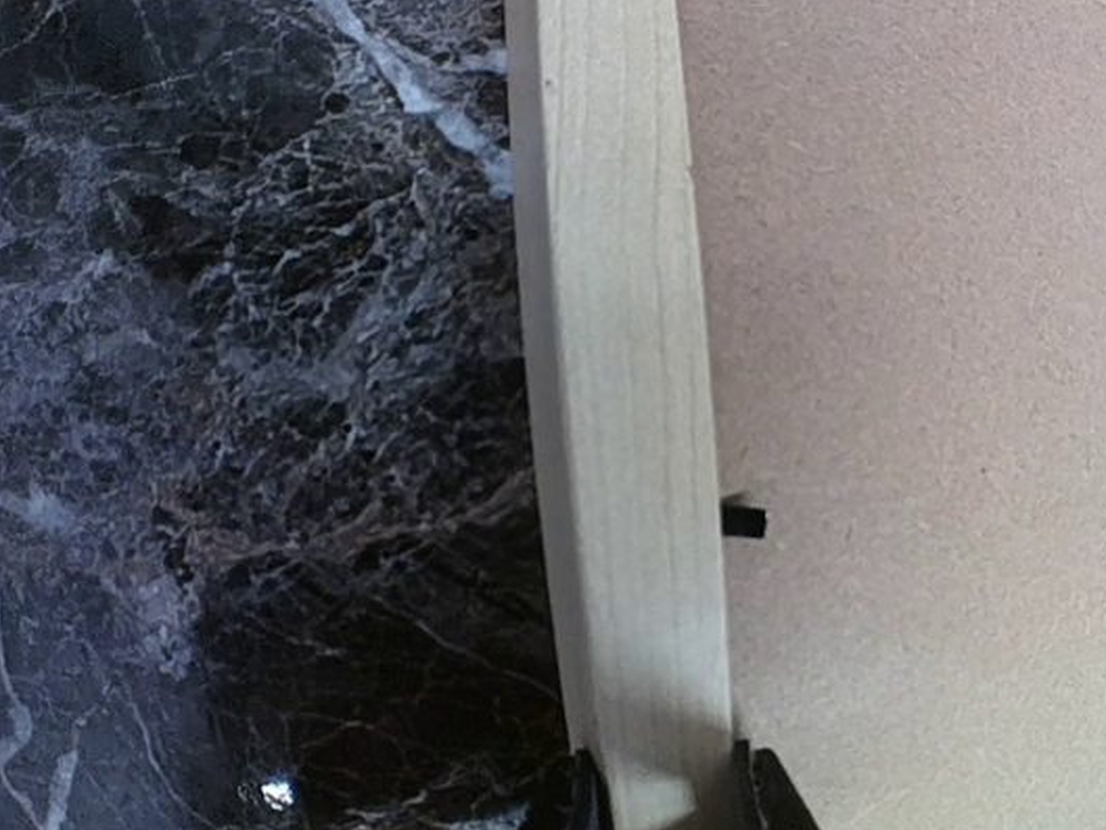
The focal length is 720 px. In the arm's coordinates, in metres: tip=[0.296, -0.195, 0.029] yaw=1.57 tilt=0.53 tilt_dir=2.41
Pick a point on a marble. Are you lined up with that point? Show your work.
Marble: at (279, 659)
Going straight down, the gripper lands at: (666, 782)
Offset right in the picture ≈ -0.053 m
Offset up in the picture ≈ 0.017 m
Picture right, in the arm's axes = (cos(yaw), sin(yaw)) = (cos(1.57), sin(1.57)) = (0.001, 1.000)
Picture up, in the arm's axes = (-sin(yaw), cos(yaw)) = (-1.000, 0.001)
Move = offset right × picture right + offset up × picture up = -0.053 × (0.001, 1.000) + 0.017 × (-1.000, 0.001) = (-0.017, -0.053) m
New position = tip + move = (0.296, -0.195) + (-0.017, -0.053) = (0.279, -0.248) m
Distance to move = √((-0.017)² + (-0.053)²) = 0.056 m
Lined up (within 0.02 m)? 0.056 ≥ 0.02, so no
